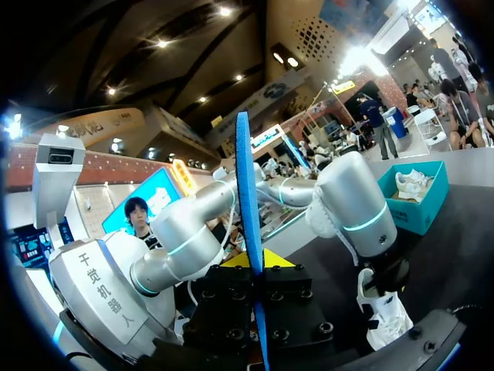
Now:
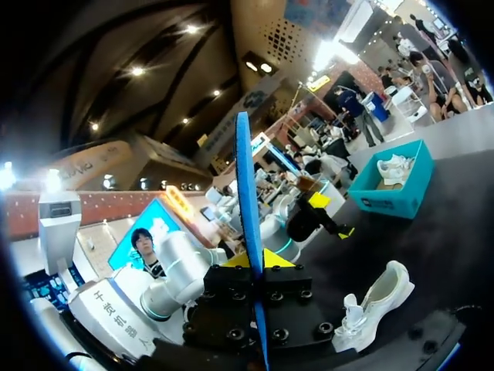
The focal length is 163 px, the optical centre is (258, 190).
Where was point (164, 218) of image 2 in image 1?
[167, 189]
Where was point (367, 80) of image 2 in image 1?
[392, 95]
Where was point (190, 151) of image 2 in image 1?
[202, 129]
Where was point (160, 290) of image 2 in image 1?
[156, 262]
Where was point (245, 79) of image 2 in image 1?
[269, 69]
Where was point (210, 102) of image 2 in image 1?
[231, 85]
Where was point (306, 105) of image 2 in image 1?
[326, 106]
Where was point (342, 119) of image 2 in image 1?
[360, 127]
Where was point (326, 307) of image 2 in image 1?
[328, 306]
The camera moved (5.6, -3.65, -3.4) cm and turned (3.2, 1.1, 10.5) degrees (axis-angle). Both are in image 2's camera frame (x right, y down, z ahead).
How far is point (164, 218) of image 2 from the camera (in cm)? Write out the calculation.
In image 1: (167, 189)
Lens distortion: too large to triangulate
Depth ≈ 133.4 cm
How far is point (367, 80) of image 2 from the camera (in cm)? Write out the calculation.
In image 1: (392, 95)
Lens distortion: too large to triangulate
Depth ≈ 384.8 cm
